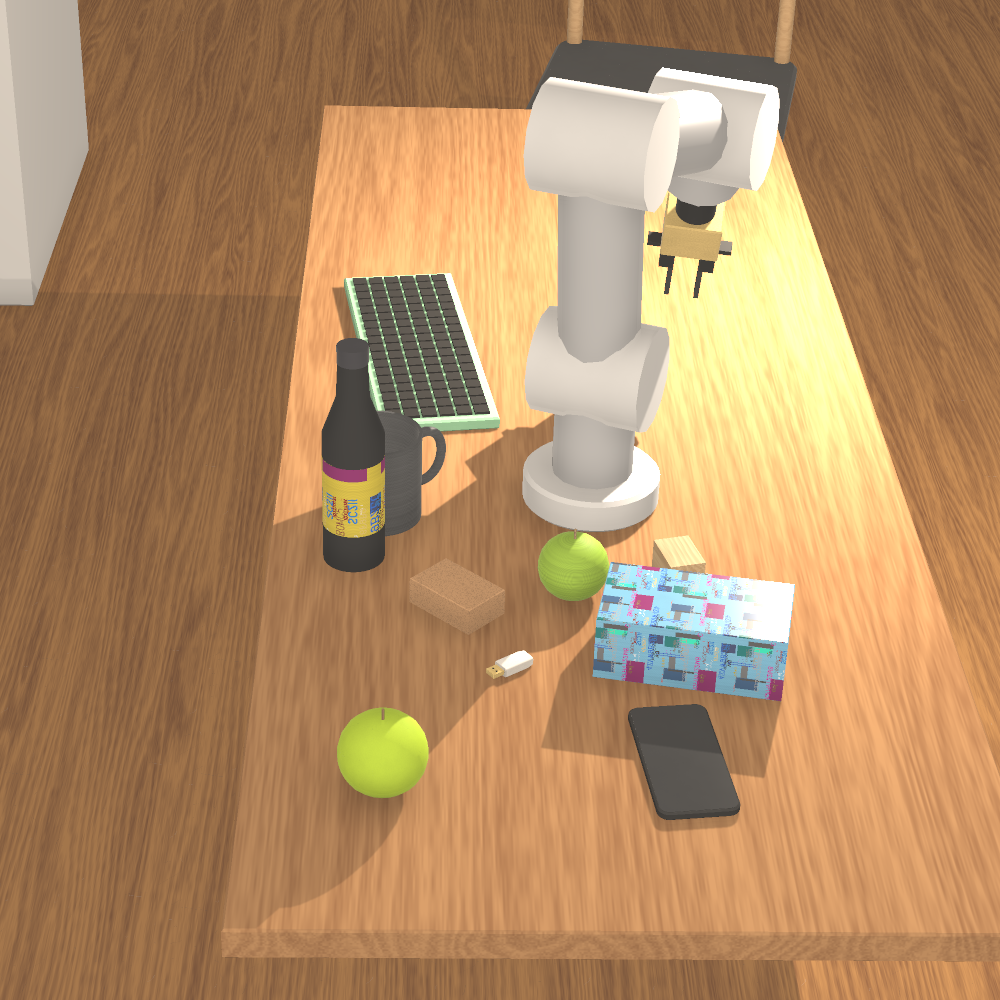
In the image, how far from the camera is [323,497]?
6.793 feet

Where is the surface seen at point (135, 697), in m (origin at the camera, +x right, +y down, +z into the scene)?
(-0.507, 0.275, 3.016)

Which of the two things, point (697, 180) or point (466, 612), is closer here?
point (466, 612)

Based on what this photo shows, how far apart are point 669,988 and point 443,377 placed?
77.9cm

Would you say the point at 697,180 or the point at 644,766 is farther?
the point at 697,180

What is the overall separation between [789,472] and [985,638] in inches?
40.78

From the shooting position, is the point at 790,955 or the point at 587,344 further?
the point at 587,344

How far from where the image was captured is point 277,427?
3.664 meters

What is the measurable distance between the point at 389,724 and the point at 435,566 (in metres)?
0.302

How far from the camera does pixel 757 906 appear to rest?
1.708 metres

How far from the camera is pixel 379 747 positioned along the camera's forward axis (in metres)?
1.766

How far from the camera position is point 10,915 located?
103.90 inches

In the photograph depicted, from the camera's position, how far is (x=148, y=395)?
374.5 centimetres

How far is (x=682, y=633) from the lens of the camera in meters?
1.917

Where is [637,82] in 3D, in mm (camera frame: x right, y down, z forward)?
(242, -733, 3810)

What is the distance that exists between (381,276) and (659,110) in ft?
2.425

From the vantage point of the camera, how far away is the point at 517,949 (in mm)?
1685
